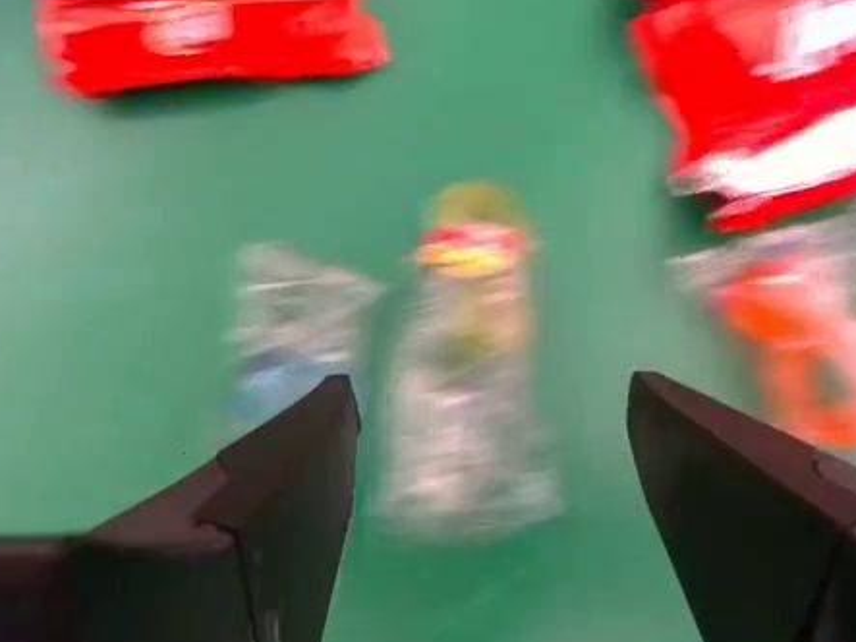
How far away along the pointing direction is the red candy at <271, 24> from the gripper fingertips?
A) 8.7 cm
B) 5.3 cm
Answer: A
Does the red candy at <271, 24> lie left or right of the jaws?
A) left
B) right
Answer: A
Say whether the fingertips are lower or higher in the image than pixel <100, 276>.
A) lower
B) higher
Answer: A
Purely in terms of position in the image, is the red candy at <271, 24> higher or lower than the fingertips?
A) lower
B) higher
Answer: B
